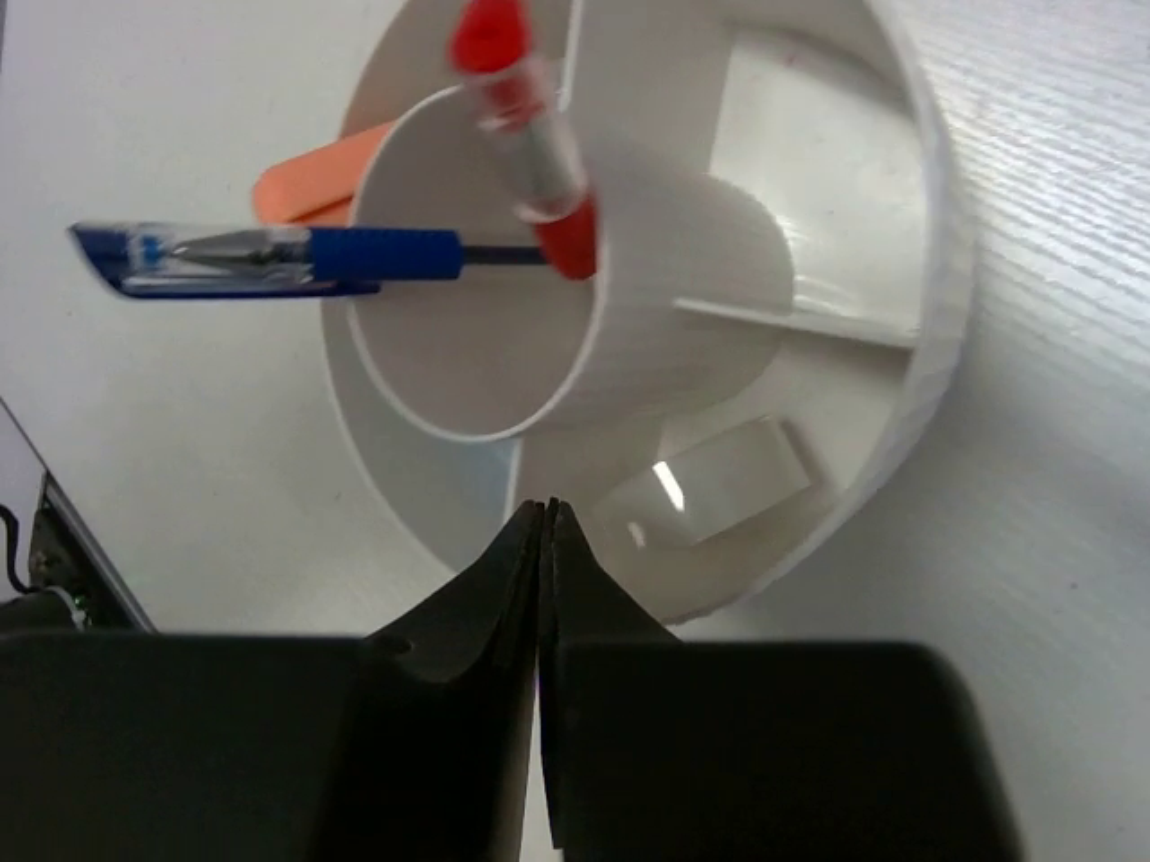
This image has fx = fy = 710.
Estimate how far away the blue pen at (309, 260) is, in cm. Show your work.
True size ≈ 1.2 cm
Edges: (309, 228), (309, 295)
Apparent size = 295 − 228 = 67 px
Depth = focal length × true size / apparent size = 710 × 1.2 / 67 = 12.7 cm
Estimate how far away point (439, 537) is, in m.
0.180
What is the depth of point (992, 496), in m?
0.186
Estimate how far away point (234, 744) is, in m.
0.031
